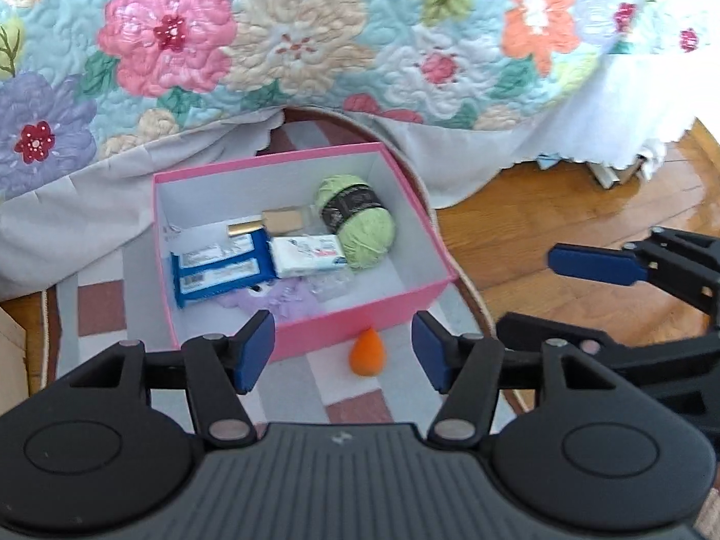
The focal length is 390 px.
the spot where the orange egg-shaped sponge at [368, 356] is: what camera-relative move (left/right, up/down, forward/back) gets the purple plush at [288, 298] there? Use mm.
right 87, down 62, back 15
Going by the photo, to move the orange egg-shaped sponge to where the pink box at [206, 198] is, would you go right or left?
left
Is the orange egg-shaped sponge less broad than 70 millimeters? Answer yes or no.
Yes
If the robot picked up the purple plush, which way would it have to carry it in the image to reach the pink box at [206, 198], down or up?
up
